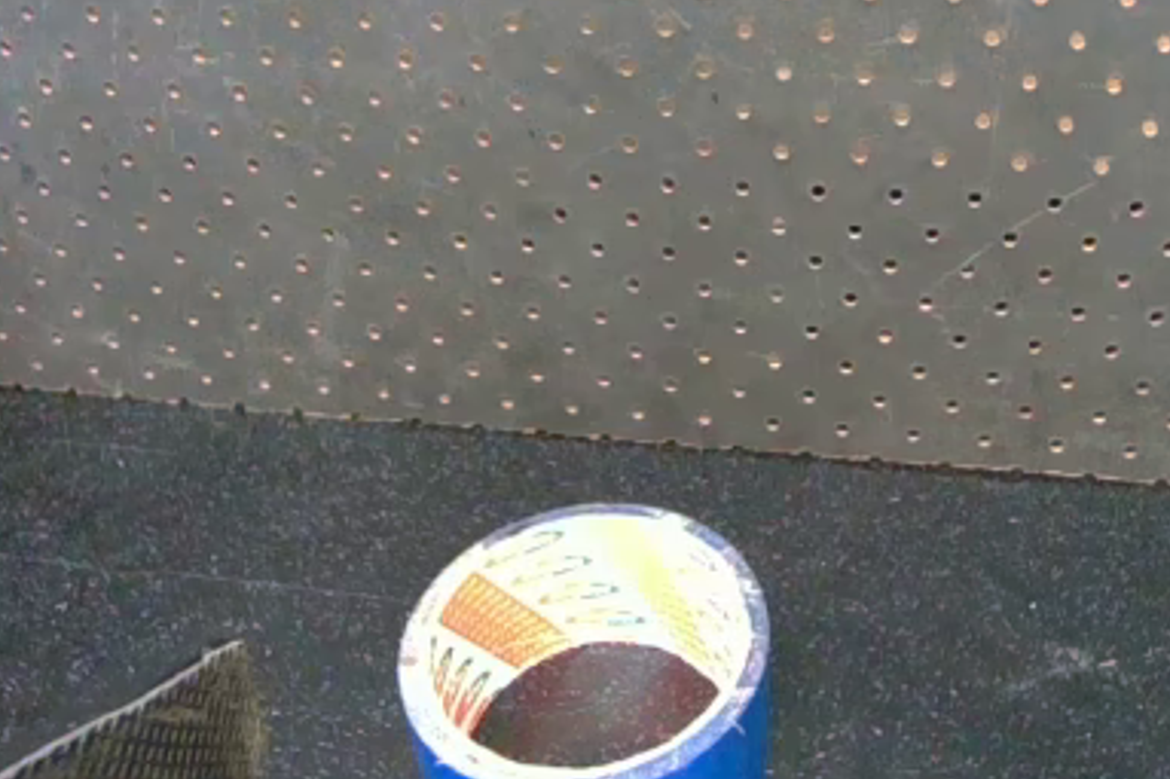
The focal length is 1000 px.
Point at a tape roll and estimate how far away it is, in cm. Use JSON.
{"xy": [591, 621], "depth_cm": 29.6}
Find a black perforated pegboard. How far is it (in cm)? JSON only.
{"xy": [1098, 132], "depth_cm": 31.1}
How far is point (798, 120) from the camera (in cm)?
32.4
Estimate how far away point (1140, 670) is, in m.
0.290
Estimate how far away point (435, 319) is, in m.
0.378
